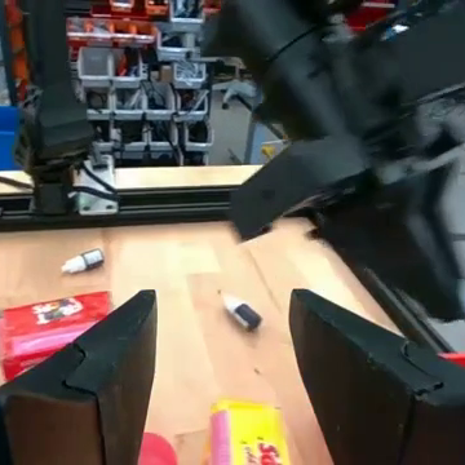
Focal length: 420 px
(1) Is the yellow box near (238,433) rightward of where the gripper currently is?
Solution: yes
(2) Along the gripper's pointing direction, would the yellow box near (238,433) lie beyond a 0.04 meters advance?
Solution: yes
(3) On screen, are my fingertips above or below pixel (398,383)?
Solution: above
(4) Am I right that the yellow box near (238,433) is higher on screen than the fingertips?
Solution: no
